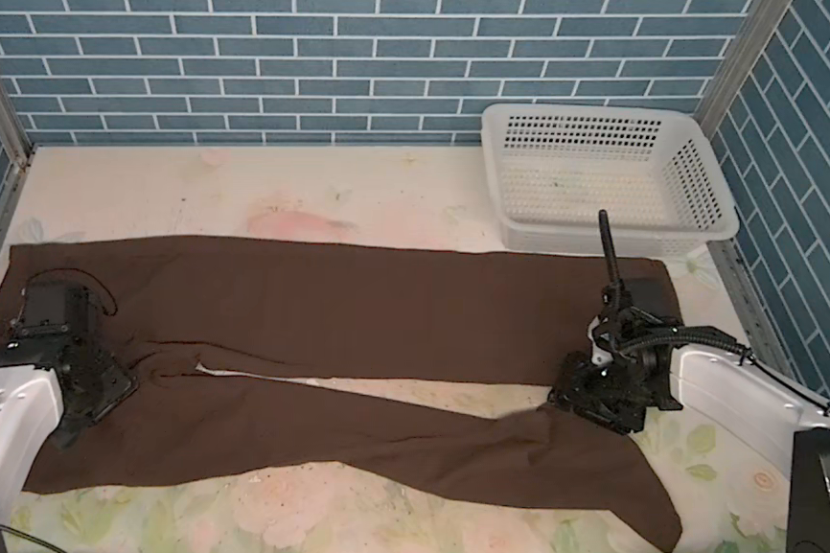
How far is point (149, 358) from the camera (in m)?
0.919
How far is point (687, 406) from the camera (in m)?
0.638
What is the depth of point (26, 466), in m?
0.537
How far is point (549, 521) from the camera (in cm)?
84.5
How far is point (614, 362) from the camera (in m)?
0.785
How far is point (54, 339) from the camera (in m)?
0.637
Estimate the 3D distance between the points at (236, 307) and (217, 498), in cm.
27.0
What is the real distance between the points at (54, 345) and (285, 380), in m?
0.383
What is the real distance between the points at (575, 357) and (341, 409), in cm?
30.7
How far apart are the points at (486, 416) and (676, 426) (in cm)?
24.6
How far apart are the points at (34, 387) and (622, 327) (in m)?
0.575
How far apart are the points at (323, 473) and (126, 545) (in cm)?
24.5
